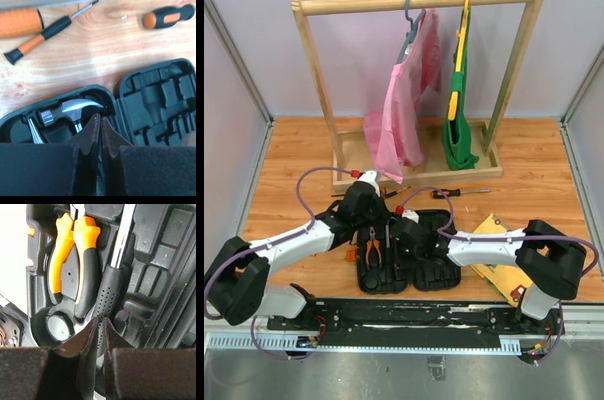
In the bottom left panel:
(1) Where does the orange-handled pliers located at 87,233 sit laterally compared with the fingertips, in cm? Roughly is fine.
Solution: From here, 1 cm left.
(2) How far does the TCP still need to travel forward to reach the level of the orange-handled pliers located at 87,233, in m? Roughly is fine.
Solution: 0.04 m or so.
